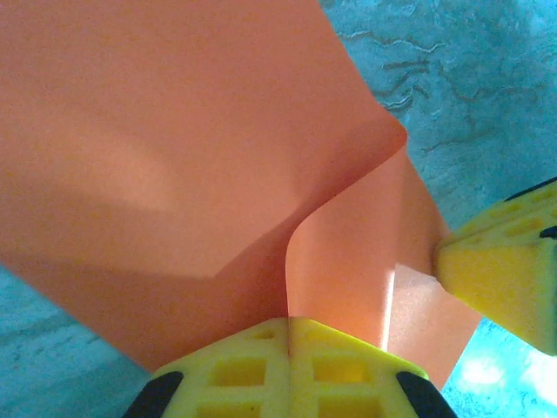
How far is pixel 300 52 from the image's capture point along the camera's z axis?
0.093 metres

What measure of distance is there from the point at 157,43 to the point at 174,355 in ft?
0.236

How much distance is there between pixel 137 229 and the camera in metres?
0.075

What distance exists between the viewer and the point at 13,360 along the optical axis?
0.214ft

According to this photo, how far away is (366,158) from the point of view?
107 millimetres

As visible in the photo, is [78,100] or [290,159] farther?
[290,159]

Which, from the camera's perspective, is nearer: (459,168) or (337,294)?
(337,294)

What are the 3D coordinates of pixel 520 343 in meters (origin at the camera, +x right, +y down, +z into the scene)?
(0.113, 0.064, 0.161)

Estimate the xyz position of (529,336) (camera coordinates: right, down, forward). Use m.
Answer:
(0.071, 0.036, 0.097)

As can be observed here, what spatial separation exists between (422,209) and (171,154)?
87mm

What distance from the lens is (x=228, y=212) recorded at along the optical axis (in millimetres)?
86

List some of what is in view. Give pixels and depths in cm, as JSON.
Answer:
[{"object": "paper", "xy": [174, 148], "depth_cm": 7.8}]

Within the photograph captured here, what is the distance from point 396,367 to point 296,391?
0.021 metres

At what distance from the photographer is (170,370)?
6.5 centimetres

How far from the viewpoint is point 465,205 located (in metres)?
0.133

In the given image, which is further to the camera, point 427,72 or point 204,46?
point 427,72

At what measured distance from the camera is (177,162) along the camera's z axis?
7.9 centimetres

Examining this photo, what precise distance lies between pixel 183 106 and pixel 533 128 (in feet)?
0.527
